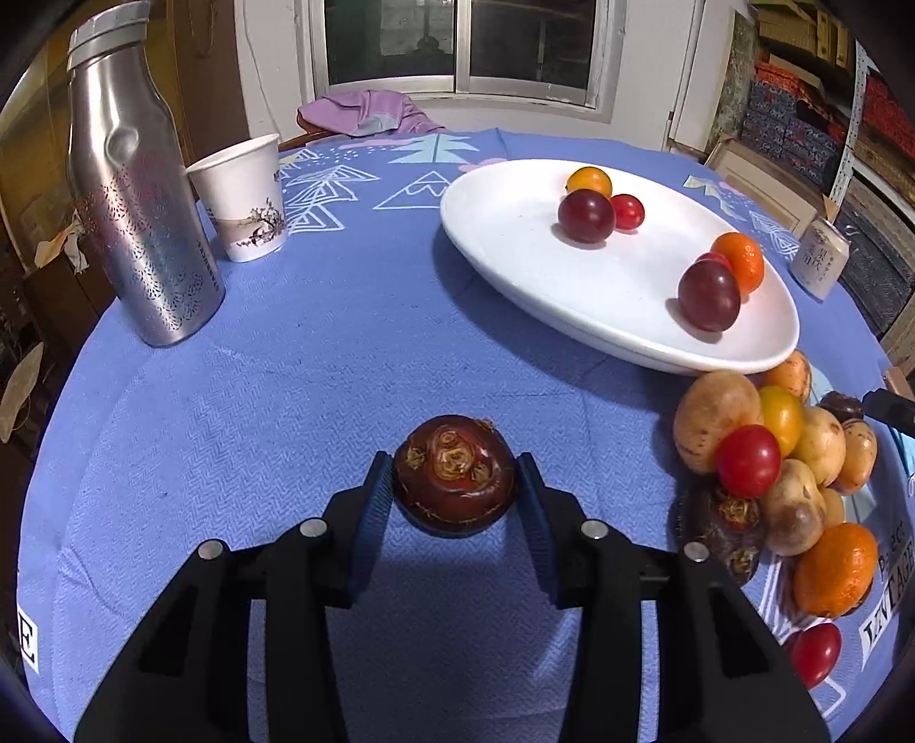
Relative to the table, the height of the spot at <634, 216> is 26 millimeters.
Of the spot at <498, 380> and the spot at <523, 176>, the spot at <498, 380> is lower.
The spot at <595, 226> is 27 millimeters above the table.
